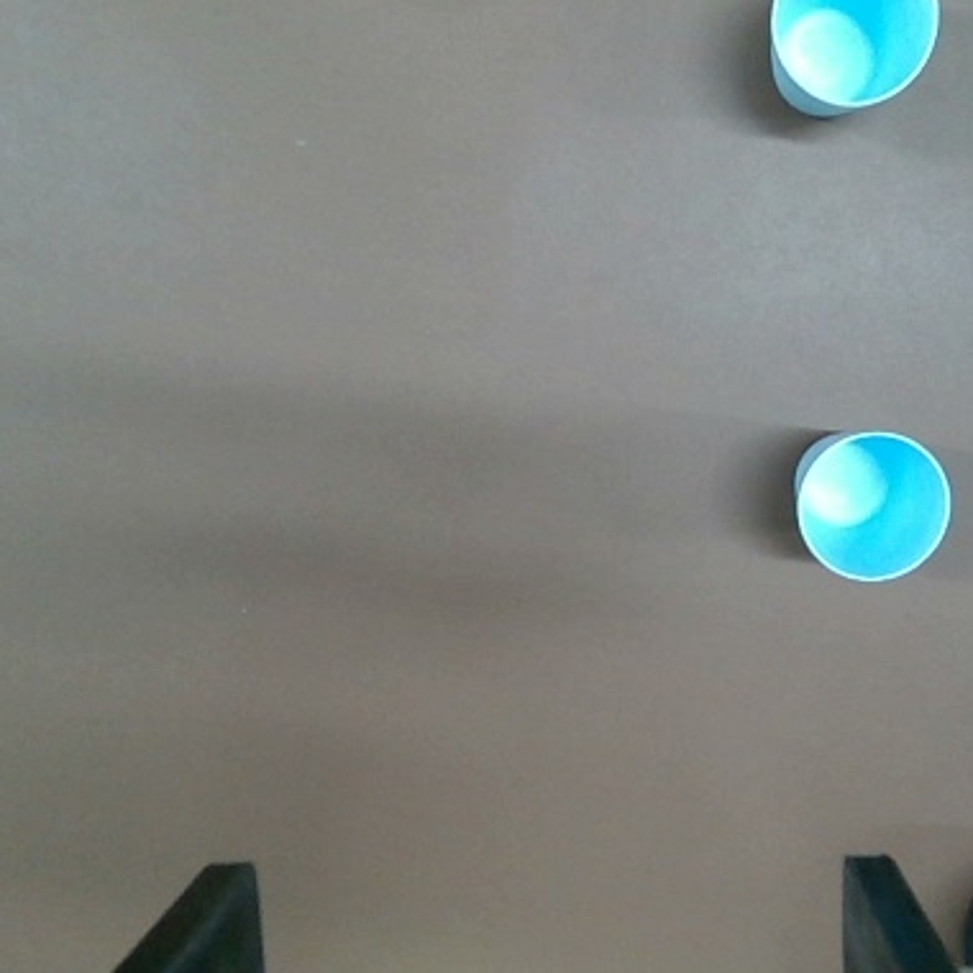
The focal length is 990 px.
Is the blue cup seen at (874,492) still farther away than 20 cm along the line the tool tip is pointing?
Yes.
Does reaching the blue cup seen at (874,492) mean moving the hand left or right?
Compared with the jaws, the blue cup seen at (874,492) is off to the right.
